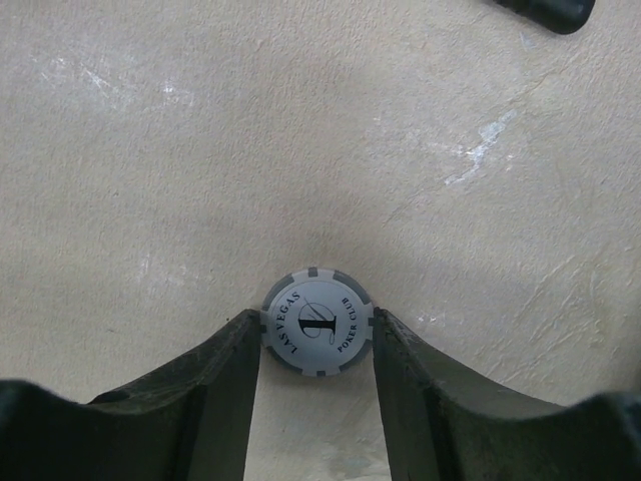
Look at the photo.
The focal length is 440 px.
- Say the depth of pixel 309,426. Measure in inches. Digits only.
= 6.4
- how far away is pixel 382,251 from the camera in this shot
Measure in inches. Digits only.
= 5.8
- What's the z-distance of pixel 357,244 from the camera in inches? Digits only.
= 5.7
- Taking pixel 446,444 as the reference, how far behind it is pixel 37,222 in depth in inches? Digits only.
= 3.1
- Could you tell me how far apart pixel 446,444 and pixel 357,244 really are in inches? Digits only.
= 3.4
